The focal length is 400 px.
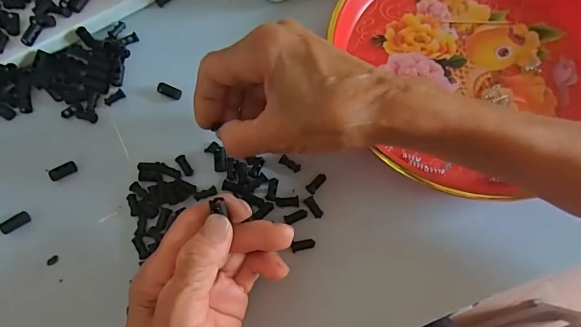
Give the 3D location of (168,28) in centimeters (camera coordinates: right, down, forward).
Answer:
(-10.6, -11.8, 35.2)

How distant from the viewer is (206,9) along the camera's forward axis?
357 millimetres

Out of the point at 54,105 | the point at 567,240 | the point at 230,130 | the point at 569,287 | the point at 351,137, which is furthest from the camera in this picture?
the point at 569,287

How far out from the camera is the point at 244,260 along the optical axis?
246 millimetres

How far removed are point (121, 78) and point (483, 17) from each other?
30.3 cm

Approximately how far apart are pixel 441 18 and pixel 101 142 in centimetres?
29.4

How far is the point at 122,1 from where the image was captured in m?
0.343

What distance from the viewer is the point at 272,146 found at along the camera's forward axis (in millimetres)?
226

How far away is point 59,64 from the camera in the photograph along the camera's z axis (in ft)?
1.060

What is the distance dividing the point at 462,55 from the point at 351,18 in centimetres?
9.5

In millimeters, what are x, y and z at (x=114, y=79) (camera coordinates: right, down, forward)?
(-142, -68, 325)

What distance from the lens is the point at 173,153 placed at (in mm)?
306

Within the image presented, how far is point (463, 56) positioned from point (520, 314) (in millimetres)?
796

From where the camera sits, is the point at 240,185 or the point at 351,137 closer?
the point at 351,137

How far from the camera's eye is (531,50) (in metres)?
0.323

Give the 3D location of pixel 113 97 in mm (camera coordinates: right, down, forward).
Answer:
(-142, -53, 323)

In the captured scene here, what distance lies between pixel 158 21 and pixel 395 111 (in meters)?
0.246

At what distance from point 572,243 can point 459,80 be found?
0.143 meters

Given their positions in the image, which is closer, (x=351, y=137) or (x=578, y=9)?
(x=351, y=137)

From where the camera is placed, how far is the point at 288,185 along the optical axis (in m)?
0.300

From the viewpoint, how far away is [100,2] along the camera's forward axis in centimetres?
34.0

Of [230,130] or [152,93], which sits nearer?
[230,130]

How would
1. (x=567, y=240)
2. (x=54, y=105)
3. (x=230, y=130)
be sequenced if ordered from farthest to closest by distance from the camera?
(x=54, y=105) > (x=567, y=240) > (x=230, y=130)
